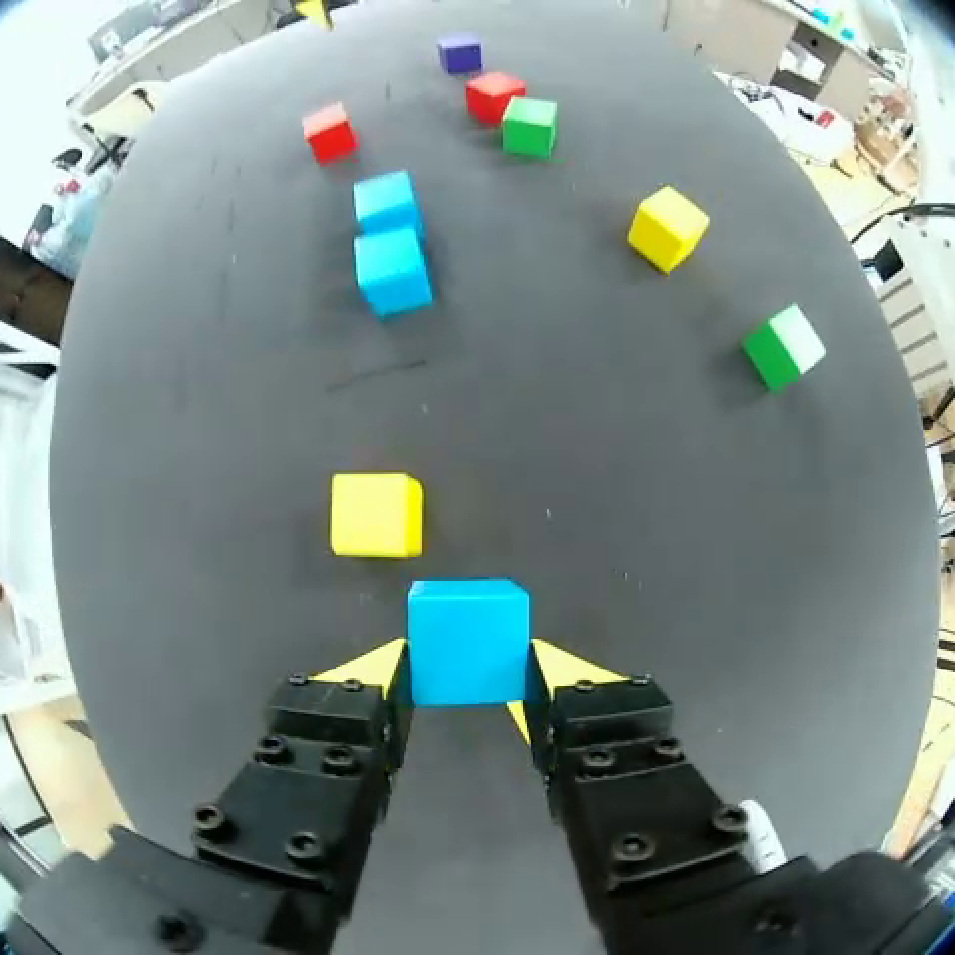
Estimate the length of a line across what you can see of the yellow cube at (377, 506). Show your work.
True size ≈ 3.3 cm
Endpoints: (377, 472), (377, 558)
Apparent size = 558 − 472 = 86 px
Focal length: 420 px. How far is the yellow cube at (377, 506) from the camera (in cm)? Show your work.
Distance = focal length × true size / apparent size = 420 × 3.3 / 86 = 16.1 cm
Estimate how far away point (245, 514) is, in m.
0.195
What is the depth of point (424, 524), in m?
0.187
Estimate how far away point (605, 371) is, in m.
0.187
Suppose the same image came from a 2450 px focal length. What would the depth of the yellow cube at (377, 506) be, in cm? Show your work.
Distance = focal length × true size / apparent size = 2450 × 3.3 / 86 = 94.0 cm
